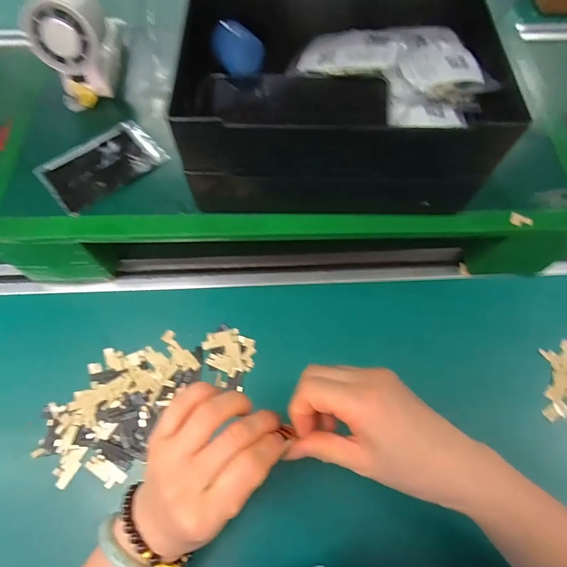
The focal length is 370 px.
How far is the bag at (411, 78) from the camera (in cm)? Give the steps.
Opposite edges: (295, 72), (483, 72)
Physical size ≈ 16.0 cm
Apparent size = 483 − 295 = 188 px
Distance from the camera = focal length × physical size / apparent size = 370 × 16.0 / 188 = 31.5 cm
